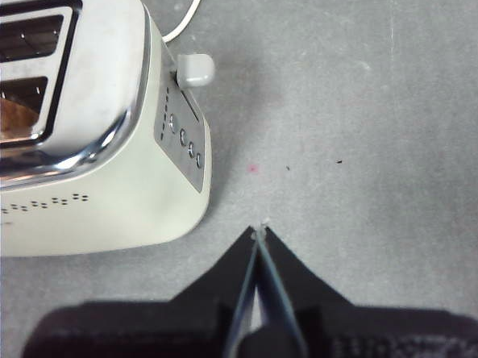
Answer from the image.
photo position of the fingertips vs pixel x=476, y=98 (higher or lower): Lower.
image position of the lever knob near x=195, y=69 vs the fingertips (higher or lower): Higher.
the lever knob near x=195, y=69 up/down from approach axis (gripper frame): Up 3.9 centimetres.
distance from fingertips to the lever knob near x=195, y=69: 18.0 centimetres.
